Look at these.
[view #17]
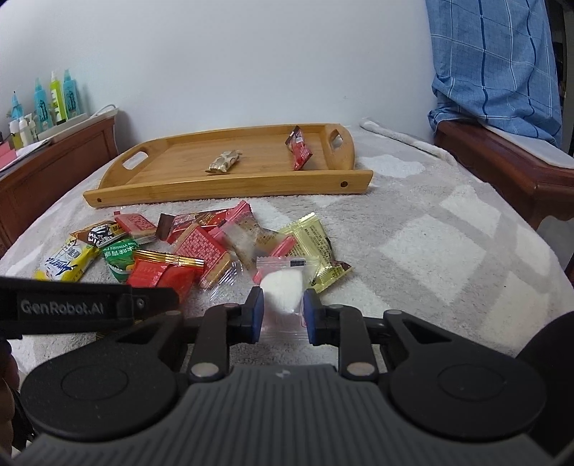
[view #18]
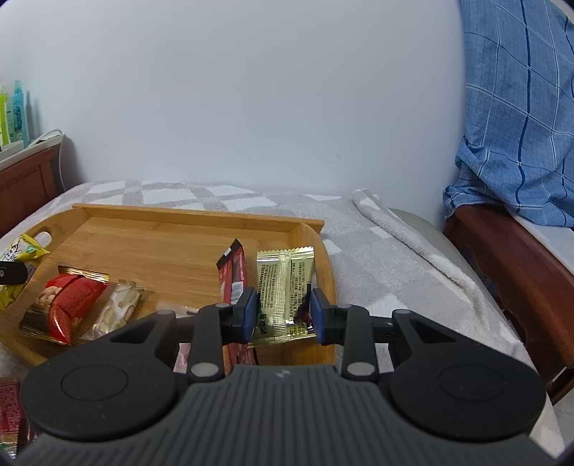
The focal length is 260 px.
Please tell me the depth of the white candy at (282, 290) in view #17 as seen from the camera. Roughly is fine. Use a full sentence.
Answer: Seen from the camera, the white candy at (282, 290) in view #17 lies at a depth of 144 millimeters.
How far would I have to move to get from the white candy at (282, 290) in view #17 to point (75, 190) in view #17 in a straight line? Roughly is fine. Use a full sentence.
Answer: The 3D distance between the white candy at (282, 290) in view #17 and point (75, 190) in view #17 comes to 541 millimeters.
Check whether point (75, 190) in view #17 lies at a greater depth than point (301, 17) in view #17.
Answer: No
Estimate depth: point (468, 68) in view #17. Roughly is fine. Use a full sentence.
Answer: Looking through the camera, point (468, 68) in view #17 is about 474 millimeters away.
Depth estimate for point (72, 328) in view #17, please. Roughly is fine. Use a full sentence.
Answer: Point (72, 328) in view #17 appears at a camera distance of 76 millimeters.
